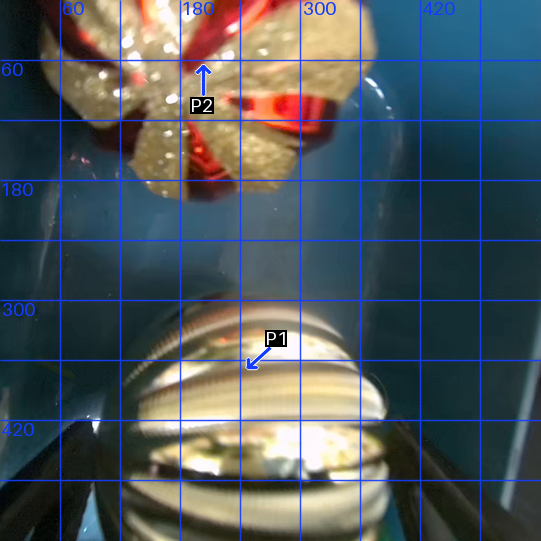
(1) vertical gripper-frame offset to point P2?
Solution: 90 millimetres up
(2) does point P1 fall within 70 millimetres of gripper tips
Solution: yes
